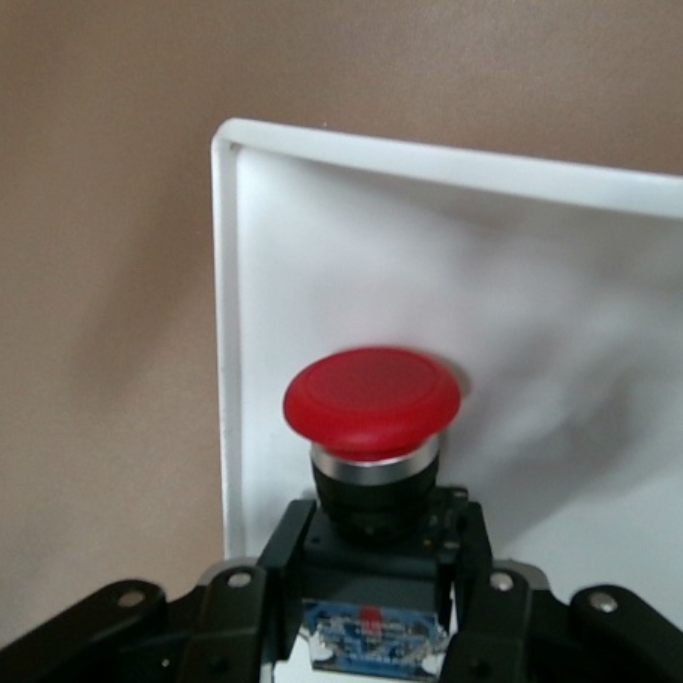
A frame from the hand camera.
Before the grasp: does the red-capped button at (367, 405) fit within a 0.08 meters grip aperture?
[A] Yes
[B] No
[A] Yes
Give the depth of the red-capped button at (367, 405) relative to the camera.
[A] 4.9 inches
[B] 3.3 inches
[A] 4.9 inches
